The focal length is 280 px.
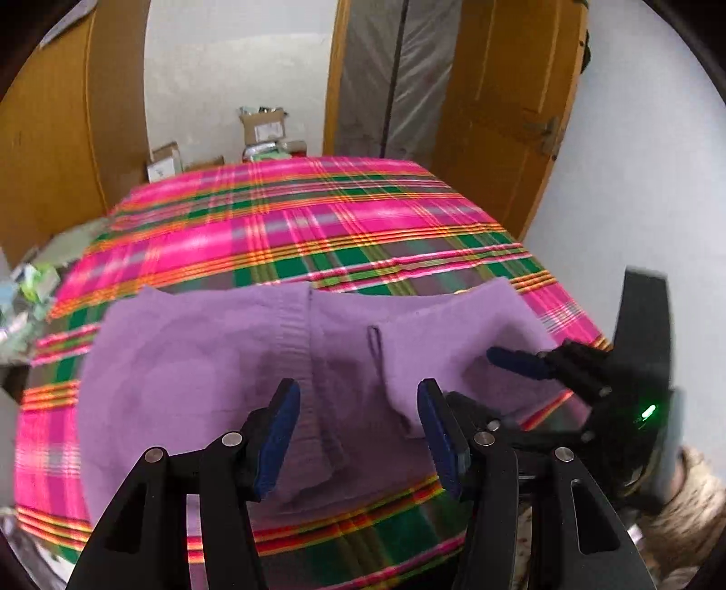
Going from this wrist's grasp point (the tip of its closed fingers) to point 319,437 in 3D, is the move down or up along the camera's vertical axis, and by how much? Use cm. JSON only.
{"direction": "down", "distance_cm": 3.8}

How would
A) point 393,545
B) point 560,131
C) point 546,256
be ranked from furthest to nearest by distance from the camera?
point 546,256 → point 560,131 → point 393,545

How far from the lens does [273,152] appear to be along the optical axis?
1.07 metres

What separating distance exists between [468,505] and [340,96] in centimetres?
186.1

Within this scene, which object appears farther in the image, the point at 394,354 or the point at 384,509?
the point at 394,354

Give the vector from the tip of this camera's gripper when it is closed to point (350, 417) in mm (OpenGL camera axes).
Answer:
(-8, -40, -59)

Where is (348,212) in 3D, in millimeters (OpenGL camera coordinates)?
(-22, 157, -424)

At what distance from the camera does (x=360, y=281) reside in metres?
0.31

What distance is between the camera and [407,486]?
16.5 centimetres

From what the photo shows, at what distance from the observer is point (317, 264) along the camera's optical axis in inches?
12.79

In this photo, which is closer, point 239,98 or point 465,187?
point 239,98

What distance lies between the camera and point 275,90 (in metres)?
1.00

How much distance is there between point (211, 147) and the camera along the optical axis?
110.1cm

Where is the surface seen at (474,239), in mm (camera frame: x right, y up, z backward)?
(183, 118, -420)

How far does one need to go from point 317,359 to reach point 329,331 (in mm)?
35

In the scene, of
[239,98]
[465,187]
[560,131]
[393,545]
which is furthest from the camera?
[465,187]

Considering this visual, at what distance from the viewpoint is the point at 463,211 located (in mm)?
495

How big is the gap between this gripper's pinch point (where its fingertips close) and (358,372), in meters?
0.09

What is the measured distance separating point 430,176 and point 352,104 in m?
1.22

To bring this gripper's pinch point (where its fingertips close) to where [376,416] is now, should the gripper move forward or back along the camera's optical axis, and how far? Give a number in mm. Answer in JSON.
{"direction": "forward", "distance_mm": 61}

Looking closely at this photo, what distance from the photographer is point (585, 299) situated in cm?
101.3

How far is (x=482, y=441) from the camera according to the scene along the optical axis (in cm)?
7.5

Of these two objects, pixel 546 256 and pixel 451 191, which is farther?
pixel 546 256

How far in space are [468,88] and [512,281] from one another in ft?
5.23

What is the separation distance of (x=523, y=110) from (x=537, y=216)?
21.99 inches

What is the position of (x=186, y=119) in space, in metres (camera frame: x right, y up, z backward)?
(-0.877, 0.959, -0.940)

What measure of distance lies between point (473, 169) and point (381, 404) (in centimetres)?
157.0
